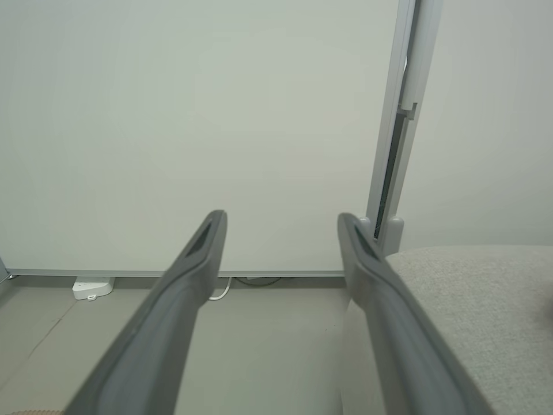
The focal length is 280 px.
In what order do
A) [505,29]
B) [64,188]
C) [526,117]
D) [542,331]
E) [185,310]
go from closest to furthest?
1. [185,310]
2. [542,331]
3. [505,29]
4. [526,117]
5. [64,188]

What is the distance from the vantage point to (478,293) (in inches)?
11.20

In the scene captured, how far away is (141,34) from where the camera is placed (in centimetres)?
49.6

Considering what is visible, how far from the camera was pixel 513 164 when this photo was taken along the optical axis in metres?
0.593

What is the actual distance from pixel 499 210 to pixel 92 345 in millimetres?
998

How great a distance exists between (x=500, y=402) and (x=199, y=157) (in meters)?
0.578

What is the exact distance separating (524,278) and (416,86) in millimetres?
390

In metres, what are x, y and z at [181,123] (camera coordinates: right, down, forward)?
(-0.191, -0.169, 0.566)

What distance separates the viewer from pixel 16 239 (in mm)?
700

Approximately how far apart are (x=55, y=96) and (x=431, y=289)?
71.9 centimetres

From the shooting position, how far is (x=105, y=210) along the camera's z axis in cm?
65.9

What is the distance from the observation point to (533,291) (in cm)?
27.5

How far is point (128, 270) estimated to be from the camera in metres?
0.741

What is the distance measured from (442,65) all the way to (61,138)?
77.0cm

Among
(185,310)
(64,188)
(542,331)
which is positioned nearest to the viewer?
(185,310)

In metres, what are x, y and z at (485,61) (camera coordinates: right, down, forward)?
(0.392, -0.274, 0.502)

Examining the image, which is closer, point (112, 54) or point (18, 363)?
point (112, 54)

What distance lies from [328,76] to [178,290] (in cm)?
53.9

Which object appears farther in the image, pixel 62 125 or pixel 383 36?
pixel 62 125

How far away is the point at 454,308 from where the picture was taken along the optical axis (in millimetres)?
275

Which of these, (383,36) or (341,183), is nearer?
(383,36)

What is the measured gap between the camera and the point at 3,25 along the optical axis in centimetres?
48.5

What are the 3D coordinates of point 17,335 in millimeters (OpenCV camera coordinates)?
(-614, 304, 650)
